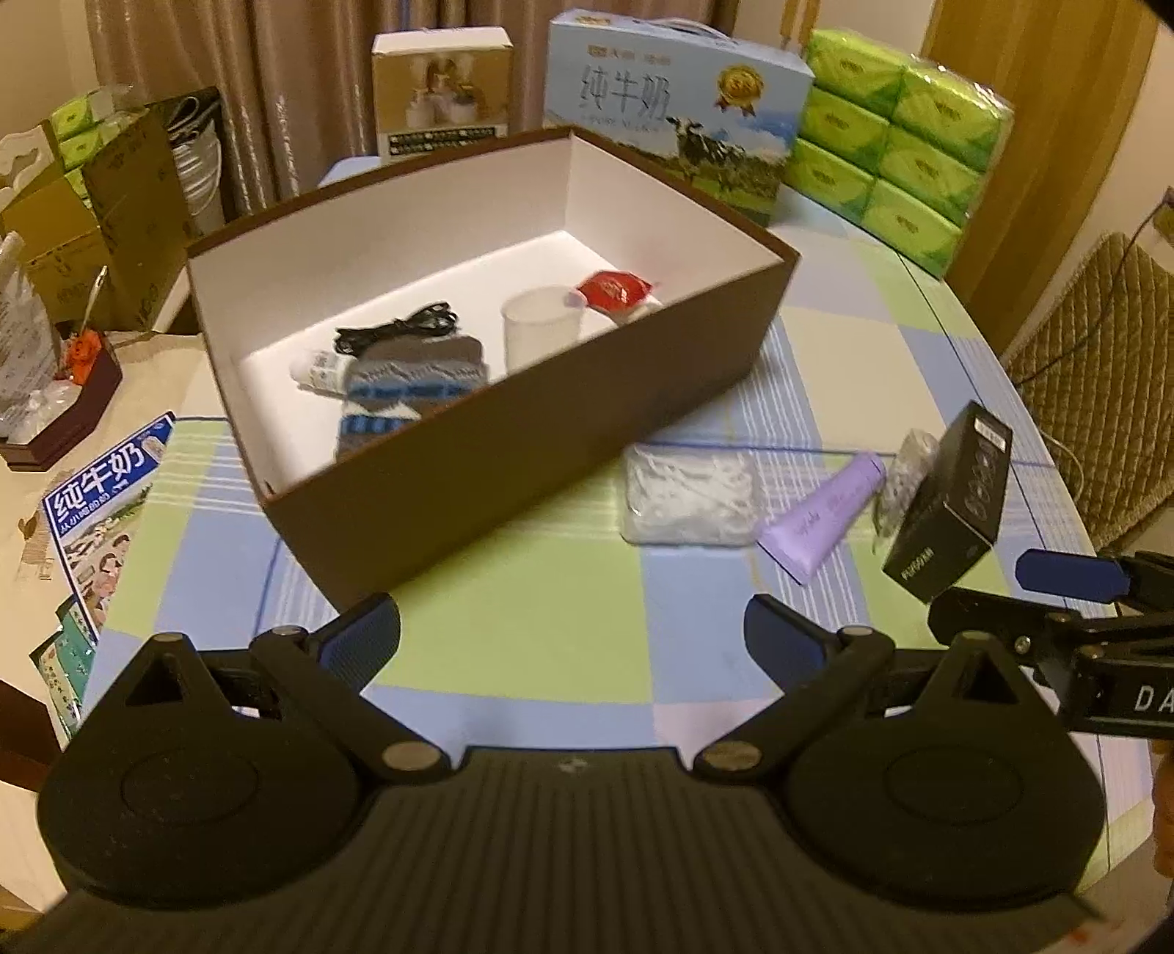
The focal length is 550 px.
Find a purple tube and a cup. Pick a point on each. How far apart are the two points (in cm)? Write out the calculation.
Purple tube: at (808, 531), depth ≈ 31.2 cm
Cup: at (544, 319), depth ≈ 31.1 cm
Offset in the image plane ≈ 20.4 cm
Depth offset = 31.2 − 31.1 = 0.1 cm
Total distance = √(offset in the image plane² + depth offset²) = √(20.4² + 0.1²) = 20.4 cm
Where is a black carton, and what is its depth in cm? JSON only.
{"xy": [955, 511], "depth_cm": 25.1}
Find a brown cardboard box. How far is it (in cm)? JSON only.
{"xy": [136, 227], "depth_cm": 73.8}
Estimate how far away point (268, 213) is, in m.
0.30
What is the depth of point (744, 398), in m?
0.39
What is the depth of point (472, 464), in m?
0.24
